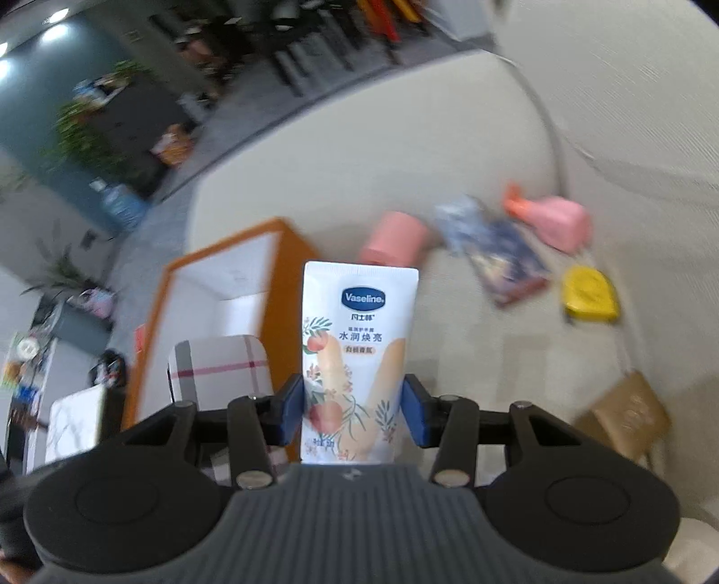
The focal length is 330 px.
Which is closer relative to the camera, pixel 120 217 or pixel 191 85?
pixel 120 217

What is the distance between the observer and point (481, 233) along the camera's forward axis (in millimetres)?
333

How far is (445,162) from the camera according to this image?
36.1cm

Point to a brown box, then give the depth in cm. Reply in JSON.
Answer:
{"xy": [625, 418], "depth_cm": 18.0}

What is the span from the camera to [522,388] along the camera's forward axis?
256 mm

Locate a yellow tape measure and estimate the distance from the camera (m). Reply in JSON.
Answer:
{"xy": [589, 294], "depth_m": 0.253}

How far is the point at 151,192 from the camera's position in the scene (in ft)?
8.262

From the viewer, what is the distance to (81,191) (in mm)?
1947

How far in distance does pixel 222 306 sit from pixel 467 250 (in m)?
0.367

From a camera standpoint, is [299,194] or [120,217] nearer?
[299,194]

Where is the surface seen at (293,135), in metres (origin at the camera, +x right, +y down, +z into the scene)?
(-0.103, -0.264, 0.470)

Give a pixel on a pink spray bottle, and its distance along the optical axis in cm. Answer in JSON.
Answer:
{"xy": [553, 220], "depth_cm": 27.9}

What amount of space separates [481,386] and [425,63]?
1765 millimetres

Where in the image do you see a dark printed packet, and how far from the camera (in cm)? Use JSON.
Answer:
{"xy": [503, 256], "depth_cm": 30.5}

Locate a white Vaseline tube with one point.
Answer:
[357,355]

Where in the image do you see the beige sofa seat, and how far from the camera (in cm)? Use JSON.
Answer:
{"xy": [405, 157], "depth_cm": 37.8}

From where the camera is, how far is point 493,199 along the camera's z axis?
0.352m

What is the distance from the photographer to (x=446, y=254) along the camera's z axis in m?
0.367

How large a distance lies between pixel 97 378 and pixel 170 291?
0.964m

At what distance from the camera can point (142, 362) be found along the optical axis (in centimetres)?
35.9

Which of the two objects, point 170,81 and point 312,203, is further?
point 170,81

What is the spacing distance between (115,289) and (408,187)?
2490 mm

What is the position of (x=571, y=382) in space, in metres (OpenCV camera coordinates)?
(0.180, 0.065, 0.238)
